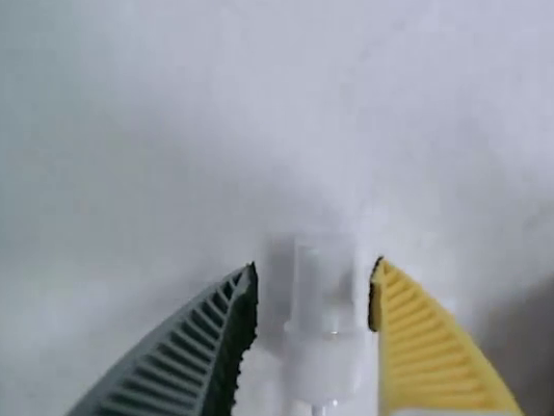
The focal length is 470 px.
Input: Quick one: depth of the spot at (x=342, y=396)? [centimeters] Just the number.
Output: 13.9
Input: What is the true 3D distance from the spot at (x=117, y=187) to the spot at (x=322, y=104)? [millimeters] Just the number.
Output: 61
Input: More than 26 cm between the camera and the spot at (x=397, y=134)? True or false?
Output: false
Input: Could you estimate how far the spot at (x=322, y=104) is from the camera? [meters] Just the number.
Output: 0.130
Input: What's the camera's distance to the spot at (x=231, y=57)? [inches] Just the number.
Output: 5.0
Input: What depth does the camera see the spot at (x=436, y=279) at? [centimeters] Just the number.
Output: 14.1
